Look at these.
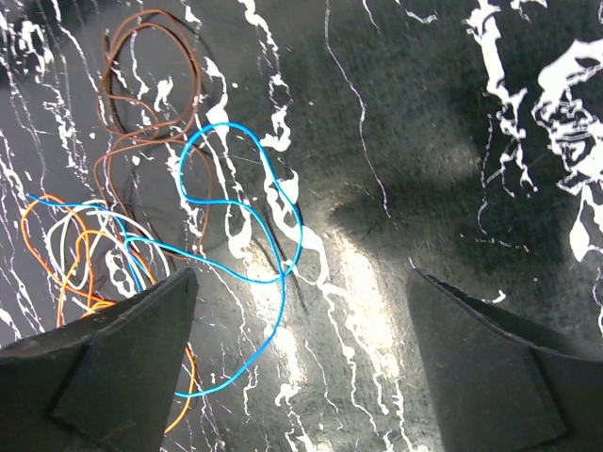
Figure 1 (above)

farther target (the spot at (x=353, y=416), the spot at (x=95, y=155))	the spot at (x=95, y=155)
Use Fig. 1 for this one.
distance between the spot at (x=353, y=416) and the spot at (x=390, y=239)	11 cm
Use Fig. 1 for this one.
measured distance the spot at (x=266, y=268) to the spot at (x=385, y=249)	8 cm
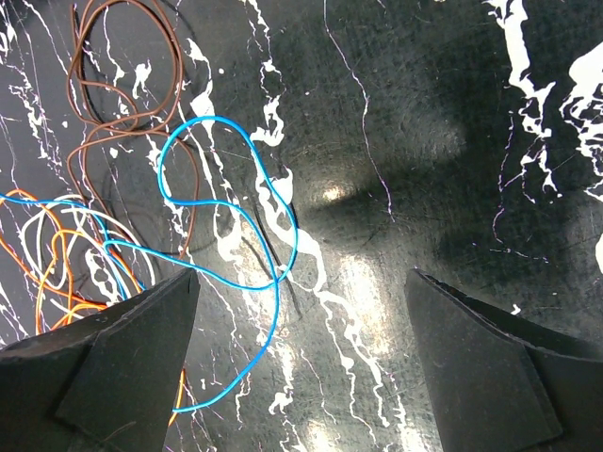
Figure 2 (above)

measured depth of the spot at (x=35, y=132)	27 cm
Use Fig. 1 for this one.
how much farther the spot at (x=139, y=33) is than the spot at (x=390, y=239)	5 cm
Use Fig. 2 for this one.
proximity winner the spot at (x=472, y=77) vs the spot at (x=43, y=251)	the spot at (x=472, y=77)
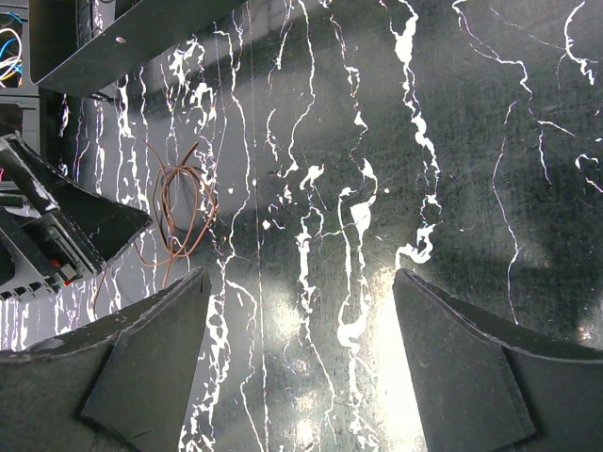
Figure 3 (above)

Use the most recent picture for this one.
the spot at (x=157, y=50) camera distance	33 cm
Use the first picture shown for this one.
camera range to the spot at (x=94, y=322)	9 cm
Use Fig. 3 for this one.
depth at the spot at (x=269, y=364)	28 cm
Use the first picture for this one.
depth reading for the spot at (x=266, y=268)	23 cm
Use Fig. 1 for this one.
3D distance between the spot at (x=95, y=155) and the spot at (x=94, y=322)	23 cm
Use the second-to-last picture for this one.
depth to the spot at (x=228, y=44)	18 cm
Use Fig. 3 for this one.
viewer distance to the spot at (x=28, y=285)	24 cm
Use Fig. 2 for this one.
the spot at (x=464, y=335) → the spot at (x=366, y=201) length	9 cm
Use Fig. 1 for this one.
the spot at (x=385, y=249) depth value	19 cm
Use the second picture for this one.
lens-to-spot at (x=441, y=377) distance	11 cm
